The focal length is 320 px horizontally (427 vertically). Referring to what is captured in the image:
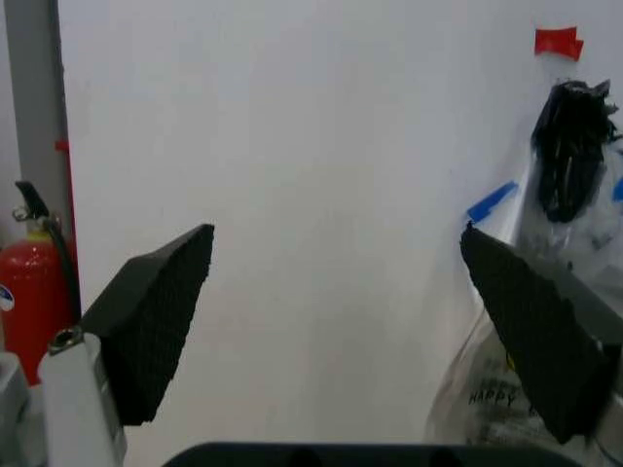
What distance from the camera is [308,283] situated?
525 millimetres

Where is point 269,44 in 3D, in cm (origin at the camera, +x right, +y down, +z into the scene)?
(-6.5, -22.3, 49.1)

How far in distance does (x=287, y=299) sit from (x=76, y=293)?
1.392ft

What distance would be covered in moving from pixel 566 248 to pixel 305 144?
38.5cm

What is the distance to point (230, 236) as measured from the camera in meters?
0.54

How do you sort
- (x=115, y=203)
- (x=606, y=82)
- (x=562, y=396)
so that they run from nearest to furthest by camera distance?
1. (x=562, y=396)
2. (x=606, y=82)
3. (x=115, y=203)

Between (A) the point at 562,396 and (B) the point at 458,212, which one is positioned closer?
(A) the point at 562,396

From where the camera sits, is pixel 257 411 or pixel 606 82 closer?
pixel 606 82

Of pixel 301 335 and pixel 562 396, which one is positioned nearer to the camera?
pixel 562 396

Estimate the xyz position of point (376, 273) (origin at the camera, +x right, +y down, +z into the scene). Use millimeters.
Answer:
(105, 46, 506)

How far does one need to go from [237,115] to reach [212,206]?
0.12 m

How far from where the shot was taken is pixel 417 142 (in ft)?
1.56

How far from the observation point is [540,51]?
43.9 centimetres

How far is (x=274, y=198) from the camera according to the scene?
0.52 m

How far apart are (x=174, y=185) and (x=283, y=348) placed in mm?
282

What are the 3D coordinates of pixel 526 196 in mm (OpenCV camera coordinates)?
(295, -40, 431)

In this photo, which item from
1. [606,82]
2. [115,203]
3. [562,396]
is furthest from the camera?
[115,203]

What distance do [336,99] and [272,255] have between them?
213 millimetres

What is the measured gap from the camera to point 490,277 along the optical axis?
107 millimetres

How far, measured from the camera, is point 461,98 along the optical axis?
460 millimetres

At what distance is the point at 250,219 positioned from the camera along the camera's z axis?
527 millimetres

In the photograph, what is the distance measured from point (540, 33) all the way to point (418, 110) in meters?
0.18

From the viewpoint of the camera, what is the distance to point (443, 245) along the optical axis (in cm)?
48.6
